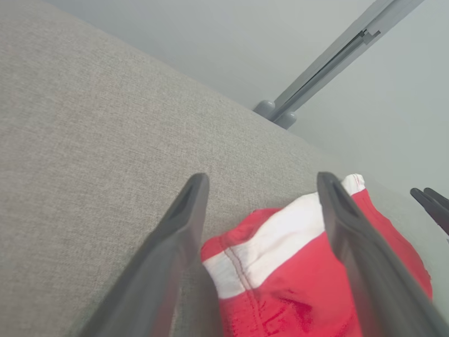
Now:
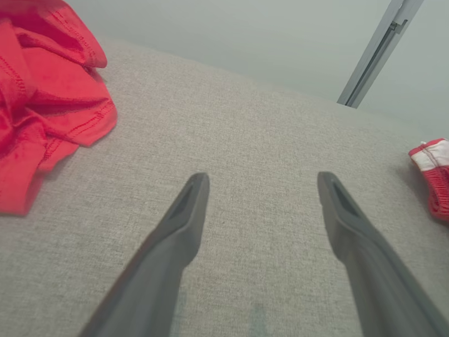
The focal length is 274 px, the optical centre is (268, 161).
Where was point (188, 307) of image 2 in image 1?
out of view
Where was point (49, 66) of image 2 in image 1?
out of view
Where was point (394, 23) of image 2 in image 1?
[365, 31]
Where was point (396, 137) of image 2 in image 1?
hidden
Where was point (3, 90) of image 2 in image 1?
out of view
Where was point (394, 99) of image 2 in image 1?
[336, 111]
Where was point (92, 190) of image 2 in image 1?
out of view
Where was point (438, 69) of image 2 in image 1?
[388, 94]
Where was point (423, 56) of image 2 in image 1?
[380, 76]
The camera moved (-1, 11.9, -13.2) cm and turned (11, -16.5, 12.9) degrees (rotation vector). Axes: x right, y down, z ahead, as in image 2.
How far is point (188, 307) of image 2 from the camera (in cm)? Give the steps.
Match in image 1: out of view, so can't triangulate
Depth: about 14.8 cm
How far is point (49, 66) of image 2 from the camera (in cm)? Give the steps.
Match in image 1: out of view, so can't triangulate
Depth: about 20.9 cm
